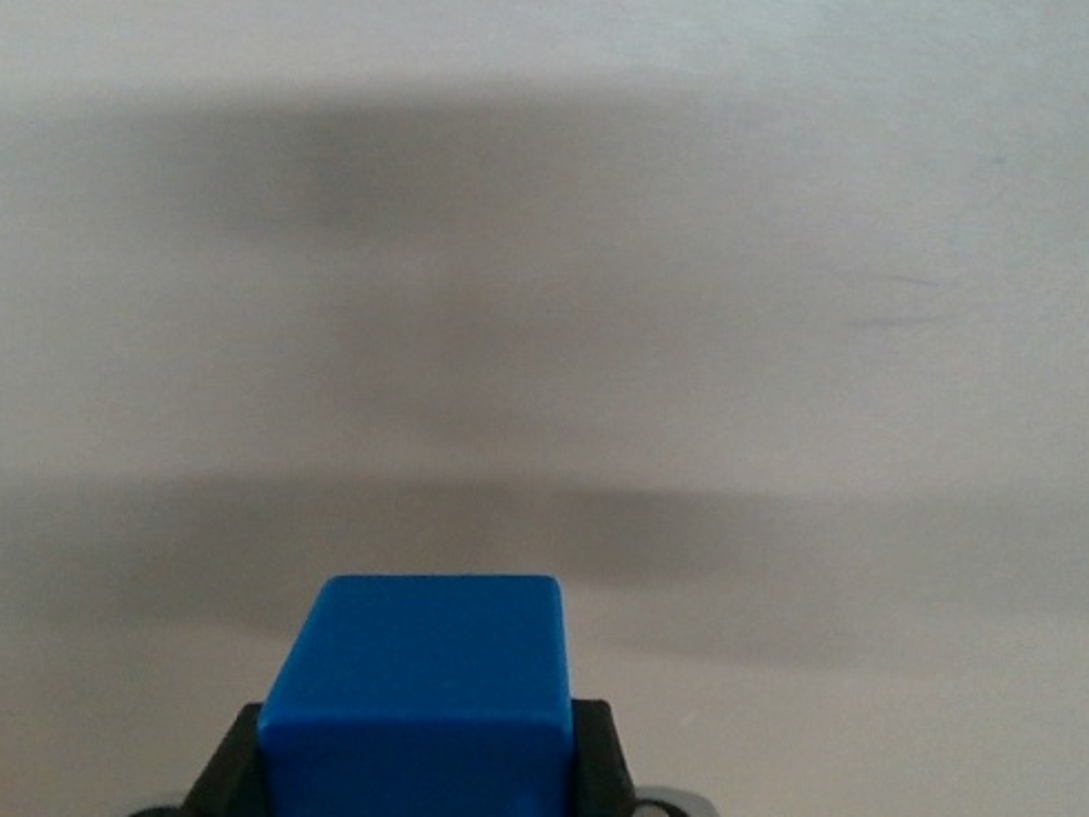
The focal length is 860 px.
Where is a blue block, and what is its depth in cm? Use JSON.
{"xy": [415, 718], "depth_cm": 13.0}
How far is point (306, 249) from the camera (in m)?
0.21
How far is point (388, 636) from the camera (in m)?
0.15
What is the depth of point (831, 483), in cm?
22.3
